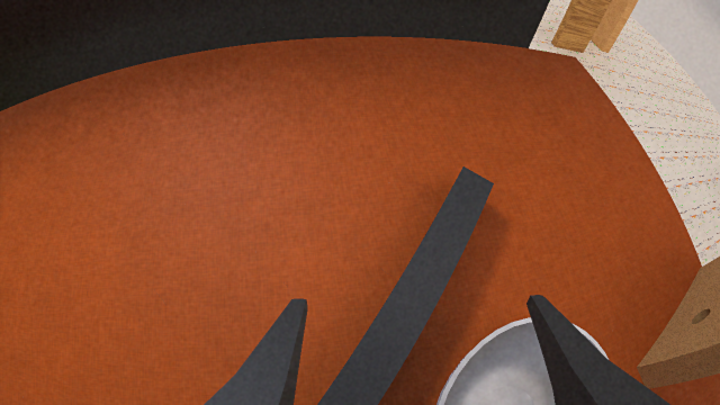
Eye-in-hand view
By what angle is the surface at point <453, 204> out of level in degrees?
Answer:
0
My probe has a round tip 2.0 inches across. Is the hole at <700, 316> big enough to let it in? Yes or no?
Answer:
no
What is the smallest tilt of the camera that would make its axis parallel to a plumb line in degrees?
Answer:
31
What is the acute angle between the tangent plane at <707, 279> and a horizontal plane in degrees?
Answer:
90
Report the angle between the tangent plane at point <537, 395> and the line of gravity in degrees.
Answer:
80
